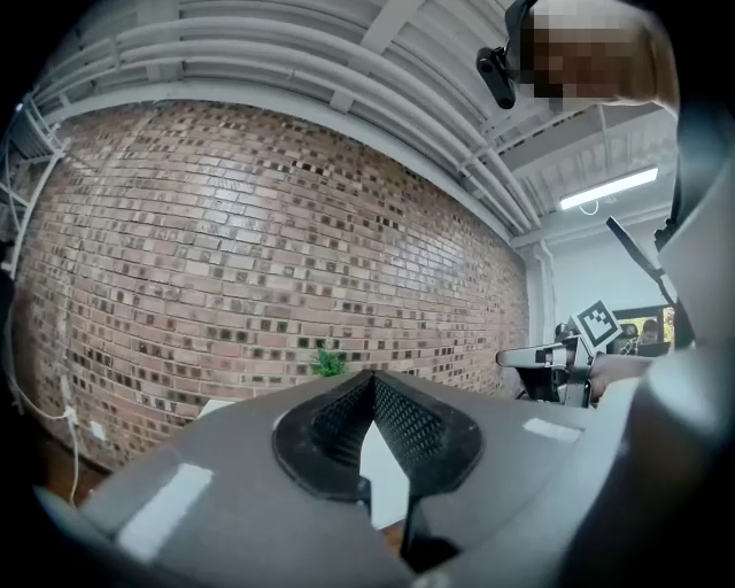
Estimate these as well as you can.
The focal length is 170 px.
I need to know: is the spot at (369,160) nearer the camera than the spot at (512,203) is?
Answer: yes
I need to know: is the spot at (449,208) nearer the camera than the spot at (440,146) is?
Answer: no
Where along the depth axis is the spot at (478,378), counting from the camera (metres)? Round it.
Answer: roughly 1.4 m
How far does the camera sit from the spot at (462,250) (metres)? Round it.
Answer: roughly 1.4 m
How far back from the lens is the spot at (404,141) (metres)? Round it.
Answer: roughly 1.2 m
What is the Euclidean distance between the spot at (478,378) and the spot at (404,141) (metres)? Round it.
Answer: roughly 2.2 m
